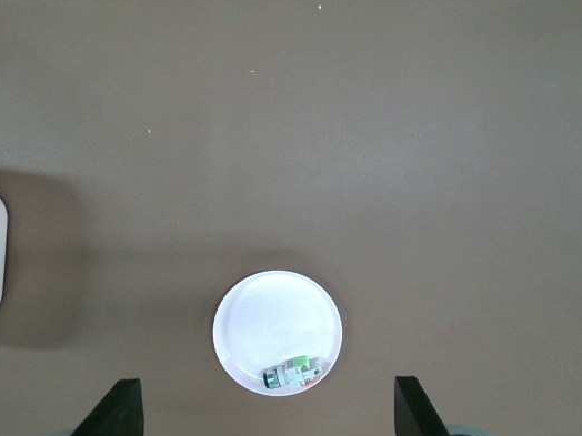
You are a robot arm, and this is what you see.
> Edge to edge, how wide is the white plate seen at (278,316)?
The real-world width of the white plate seen at (278,316) is close to 184 mm.
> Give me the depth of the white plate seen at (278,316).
The white plate seen at (278,316) has a depth from the camera of 624 mm.
